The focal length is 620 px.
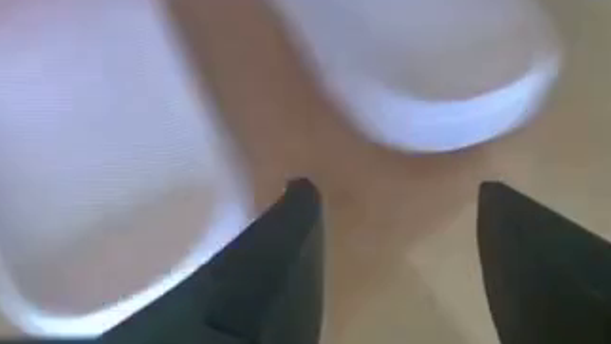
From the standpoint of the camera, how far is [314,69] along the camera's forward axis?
0.24 metres

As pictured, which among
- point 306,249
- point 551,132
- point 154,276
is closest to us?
point 306,249

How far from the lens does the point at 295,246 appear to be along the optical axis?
8.1 cm

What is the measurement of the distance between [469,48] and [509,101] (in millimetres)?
25

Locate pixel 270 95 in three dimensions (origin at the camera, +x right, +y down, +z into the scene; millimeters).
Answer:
(-13, -29, 237)

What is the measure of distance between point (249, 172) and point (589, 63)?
14.1 centimetres

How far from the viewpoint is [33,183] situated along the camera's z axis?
0.21 m

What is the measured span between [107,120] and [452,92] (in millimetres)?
120

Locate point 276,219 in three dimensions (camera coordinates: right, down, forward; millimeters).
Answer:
(-4, 7, 90)

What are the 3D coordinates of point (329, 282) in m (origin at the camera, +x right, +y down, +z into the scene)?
(0.008, 0.035, 0.204)

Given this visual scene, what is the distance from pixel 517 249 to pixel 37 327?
0.520 feet

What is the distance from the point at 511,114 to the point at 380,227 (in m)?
0.06

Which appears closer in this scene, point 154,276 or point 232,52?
point 154,276

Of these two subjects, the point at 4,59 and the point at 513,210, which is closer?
the point at 513,210

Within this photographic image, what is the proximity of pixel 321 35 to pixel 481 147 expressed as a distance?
2.79 inches

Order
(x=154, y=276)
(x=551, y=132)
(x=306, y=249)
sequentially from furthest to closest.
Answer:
(x=551, y=132)
(x=154, y=276)
(x=306, y=249)

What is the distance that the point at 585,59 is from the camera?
240mm

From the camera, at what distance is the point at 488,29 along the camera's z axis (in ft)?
0.71

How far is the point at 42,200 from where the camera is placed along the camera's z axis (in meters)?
0.21

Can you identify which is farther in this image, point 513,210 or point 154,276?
point 154,276

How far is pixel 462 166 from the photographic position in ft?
0.72

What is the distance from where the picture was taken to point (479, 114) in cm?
19.8

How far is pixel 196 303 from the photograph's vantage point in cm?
6.5
